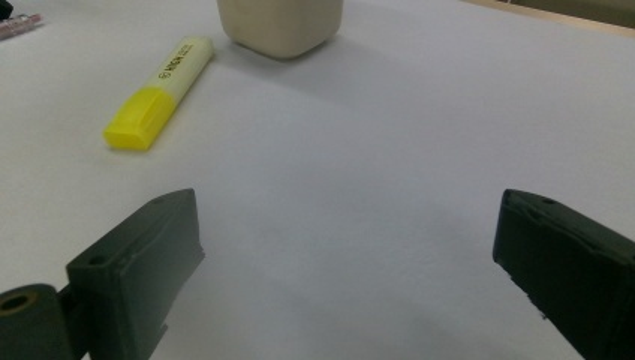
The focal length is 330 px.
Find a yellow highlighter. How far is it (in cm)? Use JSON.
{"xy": [134, 129], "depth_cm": 17.1}
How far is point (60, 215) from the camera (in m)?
0.149
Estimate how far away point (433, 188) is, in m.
0.165
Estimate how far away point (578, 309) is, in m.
0.067
